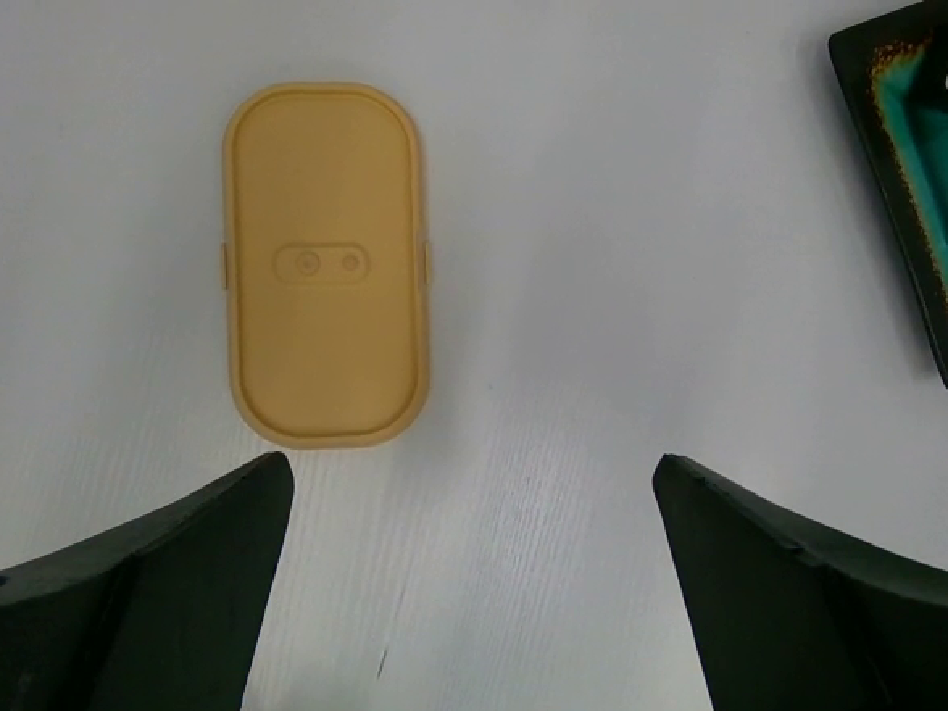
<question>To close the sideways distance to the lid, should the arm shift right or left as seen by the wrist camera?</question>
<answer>left</answer>
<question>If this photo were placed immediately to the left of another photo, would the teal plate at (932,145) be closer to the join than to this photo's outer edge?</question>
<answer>yes</answer>
